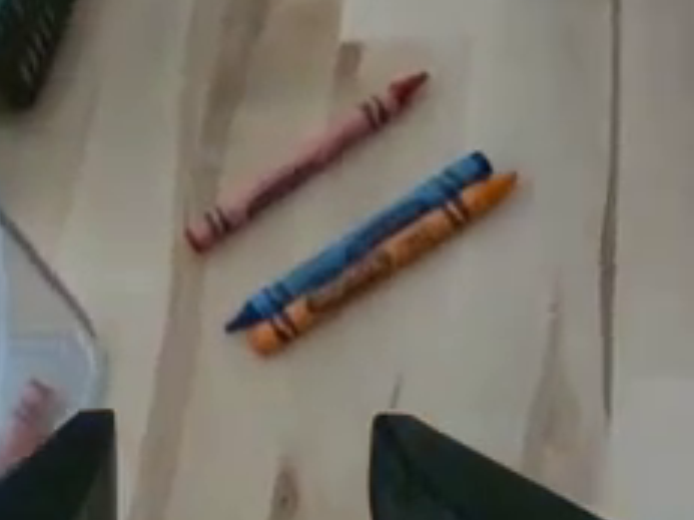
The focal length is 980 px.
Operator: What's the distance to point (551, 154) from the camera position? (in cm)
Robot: 30.5 cm
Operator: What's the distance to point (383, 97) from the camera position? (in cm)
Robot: 31.7 cm
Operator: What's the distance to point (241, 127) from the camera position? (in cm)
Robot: 33.2 cm
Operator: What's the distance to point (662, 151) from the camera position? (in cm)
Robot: 29.8 cm
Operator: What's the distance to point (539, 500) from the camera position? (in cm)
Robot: 8.7 cm
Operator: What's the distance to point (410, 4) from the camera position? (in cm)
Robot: 33.8 cm
